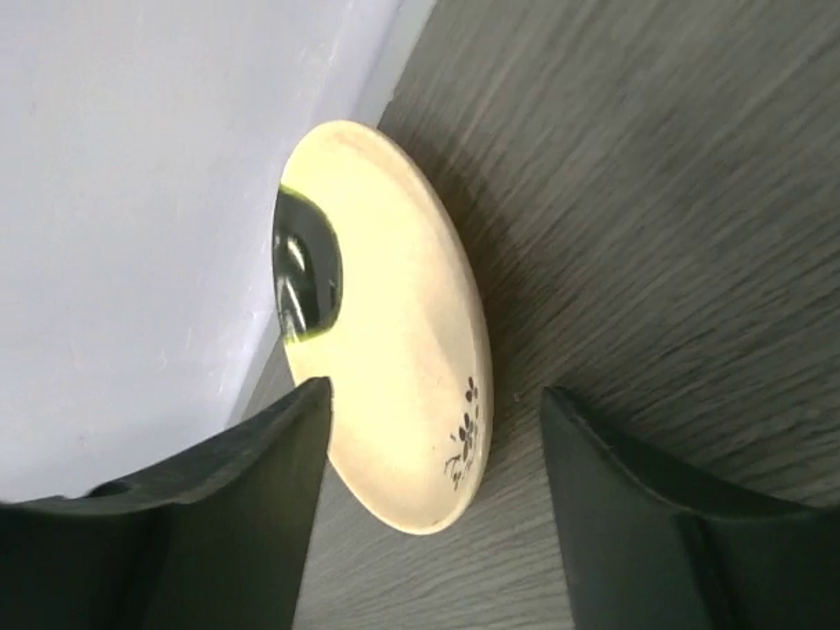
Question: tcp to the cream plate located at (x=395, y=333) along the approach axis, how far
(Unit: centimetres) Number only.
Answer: 4.1

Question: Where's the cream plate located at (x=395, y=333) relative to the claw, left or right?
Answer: left

